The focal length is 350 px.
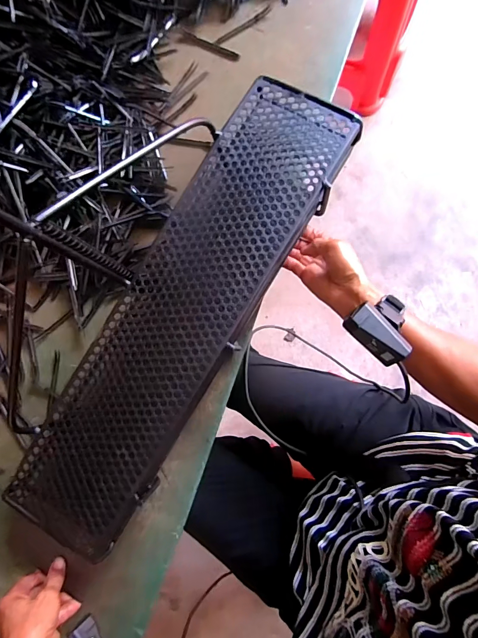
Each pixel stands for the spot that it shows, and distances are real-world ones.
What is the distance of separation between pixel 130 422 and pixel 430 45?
1.43 metres

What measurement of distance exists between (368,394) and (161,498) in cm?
33.2

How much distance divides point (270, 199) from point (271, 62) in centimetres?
24.6

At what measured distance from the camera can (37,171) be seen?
49.3 cm

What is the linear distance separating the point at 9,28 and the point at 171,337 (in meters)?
0.43

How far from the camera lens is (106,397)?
415 mm

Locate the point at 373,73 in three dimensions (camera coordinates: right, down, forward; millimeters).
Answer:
(351, -629, 928)

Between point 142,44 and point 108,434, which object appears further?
point 142,44

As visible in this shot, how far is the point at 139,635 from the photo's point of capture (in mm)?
445

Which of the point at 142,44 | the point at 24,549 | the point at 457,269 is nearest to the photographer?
the point at 24,549

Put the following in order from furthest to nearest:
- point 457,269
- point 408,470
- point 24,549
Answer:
point 457,269 → point 24,549 → point 408,470

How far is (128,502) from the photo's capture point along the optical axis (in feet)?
1.30

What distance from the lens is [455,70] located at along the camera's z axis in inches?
44.72

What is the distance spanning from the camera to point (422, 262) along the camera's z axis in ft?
3.28

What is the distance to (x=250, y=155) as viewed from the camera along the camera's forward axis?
433 millimetres

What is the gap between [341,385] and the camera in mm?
532

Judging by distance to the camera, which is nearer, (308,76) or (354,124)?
(354,124)

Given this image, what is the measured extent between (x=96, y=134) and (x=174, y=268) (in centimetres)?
25.0

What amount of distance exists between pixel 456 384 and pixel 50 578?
1.711 ft

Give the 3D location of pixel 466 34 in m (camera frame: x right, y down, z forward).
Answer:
(0.701, -0.867, 1.095)

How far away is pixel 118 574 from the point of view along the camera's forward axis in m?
0.46

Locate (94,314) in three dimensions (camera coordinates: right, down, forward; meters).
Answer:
(-0.206, -0.004, 0.512)

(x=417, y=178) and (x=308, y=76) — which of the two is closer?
(x=308, y=76)
